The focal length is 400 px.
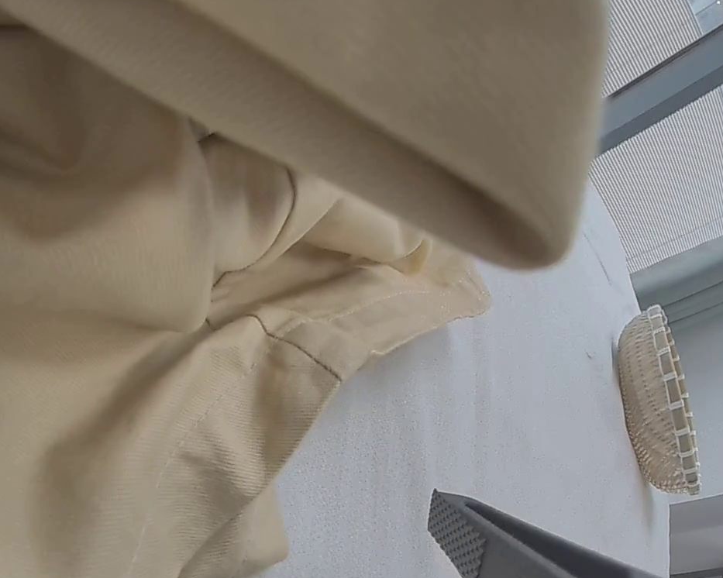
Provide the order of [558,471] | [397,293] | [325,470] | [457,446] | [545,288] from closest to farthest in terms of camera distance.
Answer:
1. [325,470]
2. [397,293]
3. [457,446]
4. [558,471]
5. [545,288]

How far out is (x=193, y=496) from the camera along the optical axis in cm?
7.3

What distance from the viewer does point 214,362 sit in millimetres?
84

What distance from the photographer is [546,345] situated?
331 mm

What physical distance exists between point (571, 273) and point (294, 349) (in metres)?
0.479

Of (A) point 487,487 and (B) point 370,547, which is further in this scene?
(A) point 487,487

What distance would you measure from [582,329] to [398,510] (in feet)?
1.229

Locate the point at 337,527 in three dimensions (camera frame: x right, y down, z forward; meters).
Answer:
(-0.004, 0.077, 0.120)

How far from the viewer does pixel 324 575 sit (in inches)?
4.31

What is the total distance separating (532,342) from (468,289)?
0.141 metres

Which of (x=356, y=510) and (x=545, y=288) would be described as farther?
(x=545, y=288)

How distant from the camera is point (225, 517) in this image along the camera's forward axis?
0.076 meters

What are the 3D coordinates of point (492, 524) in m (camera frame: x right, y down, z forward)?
(0.030, 0.048, 0.078)

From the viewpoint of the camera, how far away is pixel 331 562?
0.113m

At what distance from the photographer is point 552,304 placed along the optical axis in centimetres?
38.0

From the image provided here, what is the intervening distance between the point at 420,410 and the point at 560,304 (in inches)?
11.40

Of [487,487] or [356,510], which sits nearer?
[356,510]

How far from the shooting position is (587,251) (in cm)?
64.7

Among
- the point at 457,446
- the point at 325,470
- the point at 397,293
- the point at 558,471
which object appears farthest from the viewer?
the point at 558,471

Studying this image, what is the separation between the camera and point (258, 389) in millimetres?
91

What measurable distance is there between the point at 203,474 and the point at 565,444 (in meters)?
0.311

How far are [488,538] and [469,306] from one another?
124 millimetres

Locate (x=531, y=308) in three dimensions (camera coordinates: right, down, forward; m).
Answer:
(0.138, 0.015, 0.329)
